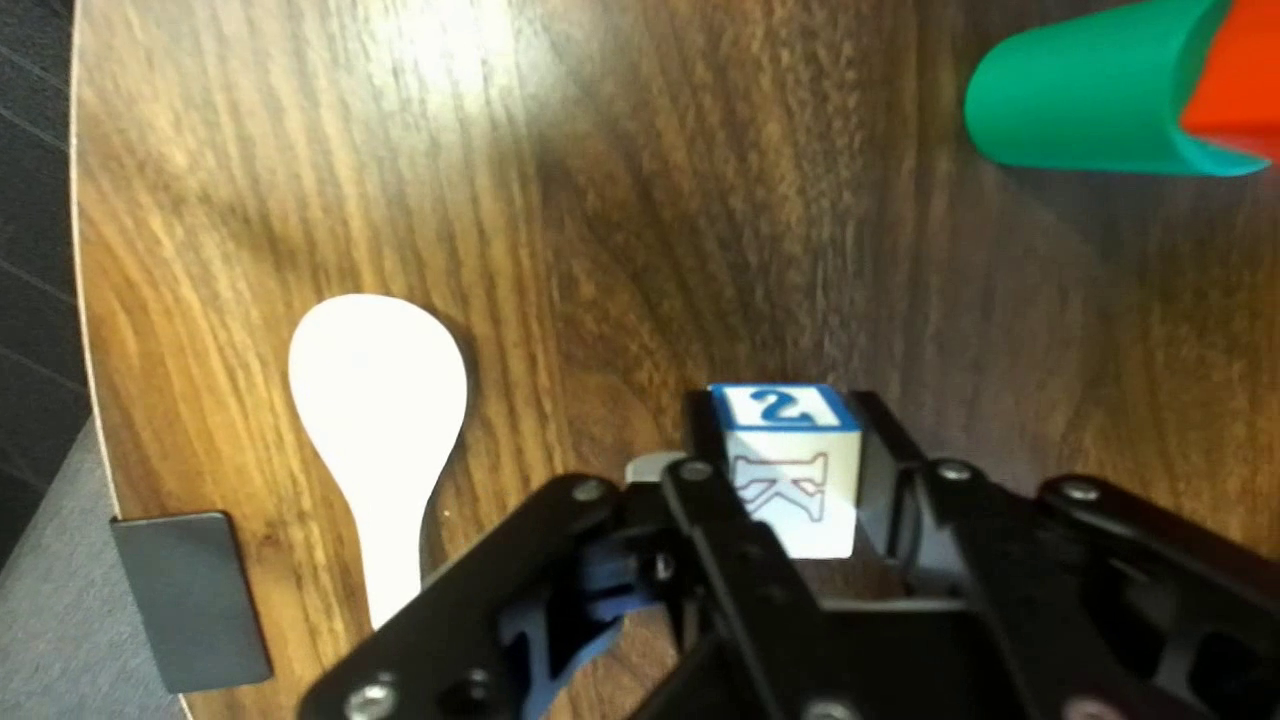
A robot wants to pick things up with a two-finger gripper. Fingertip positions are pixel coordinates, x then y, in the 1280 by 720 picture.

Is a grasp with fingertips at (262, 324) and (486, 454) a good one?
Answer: Yes

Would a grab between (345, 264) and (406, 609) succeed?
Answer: Yes

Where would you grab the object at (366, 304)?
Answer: [[234, 409], [530, 431]]

